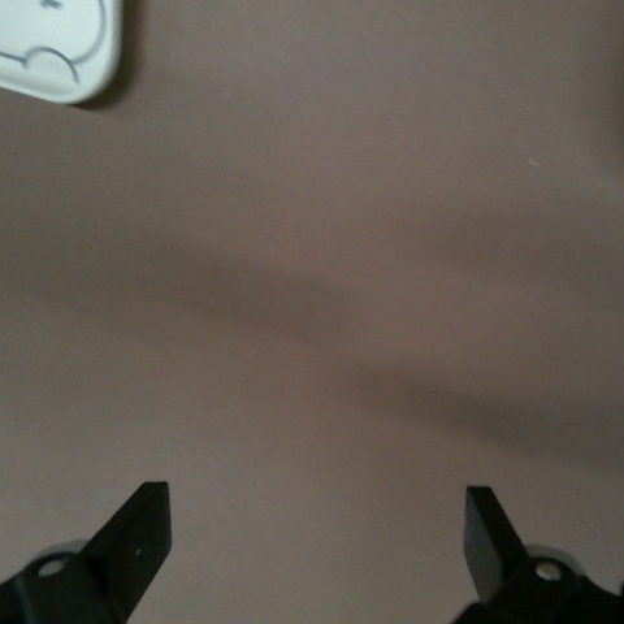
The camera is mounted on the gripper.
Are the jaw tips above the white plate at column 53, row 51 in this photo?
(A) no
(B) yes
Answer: A
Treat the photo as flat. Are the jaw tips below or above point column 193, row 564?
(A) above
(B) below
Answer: A
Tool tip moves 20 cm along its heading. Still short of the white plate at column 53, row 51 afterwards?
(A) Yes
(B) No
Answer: B
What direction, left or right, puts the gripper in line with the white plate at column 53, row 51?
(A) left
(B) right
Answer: A
